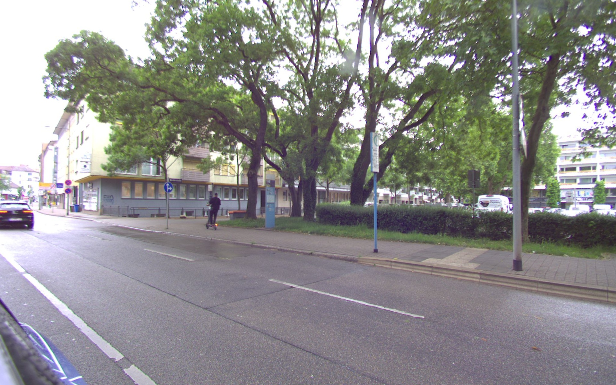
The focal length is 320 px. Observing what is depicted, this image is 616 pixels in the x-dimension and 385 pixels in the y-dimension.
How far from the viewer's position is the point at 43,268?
22.7 ft

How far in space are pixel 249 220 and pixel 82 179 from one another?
25863mm

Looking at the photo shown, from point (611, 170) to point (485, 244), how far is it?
93944mm

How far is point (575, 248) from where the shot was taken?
365 inches

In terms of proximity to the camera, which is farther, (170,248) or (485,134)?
(485,134)

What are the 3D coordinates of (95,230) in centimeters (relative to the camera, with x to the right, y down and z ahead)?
(-1143, 207, 1757)

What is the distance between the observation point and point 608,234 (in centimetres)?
1014

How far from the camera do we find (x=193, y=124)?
2180 centimetres

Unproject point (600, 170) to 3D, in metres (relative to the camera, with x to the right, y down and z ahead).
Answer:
(70.84, -4.75, 76.18)

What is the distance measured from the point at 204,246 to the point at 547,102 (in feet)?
41.4

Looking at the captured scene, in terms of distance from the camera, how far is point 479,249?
938 centimetres

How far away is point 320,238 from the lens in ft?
42.8

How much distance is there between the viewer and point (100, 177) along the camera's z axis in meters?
31.2

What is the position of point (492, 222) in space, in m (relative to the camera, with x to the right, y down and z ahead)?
(7.51, 1.21, 12.69)

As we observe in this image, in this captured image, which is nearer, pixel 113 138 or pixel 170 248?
pixel 170 248

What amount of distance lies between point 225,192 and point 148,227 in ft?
95.9

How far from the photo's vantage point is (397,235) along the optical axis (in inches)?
490

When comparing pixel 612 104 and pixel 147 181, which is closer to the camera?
pixel 612 104

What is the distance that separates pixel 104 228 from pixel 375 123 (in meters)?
17.3

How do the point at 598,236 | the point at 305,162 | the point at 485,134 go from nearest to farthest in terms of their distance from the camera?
the point at 598,236 < the point at 305,162 < the point at 485,134

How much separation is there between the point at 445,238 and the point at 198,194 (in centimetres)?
3405

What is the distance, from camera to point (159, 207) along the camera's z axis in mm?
36587

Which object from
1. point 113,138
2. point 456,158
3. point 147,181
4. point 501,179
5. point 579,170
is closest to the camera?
point 456,158
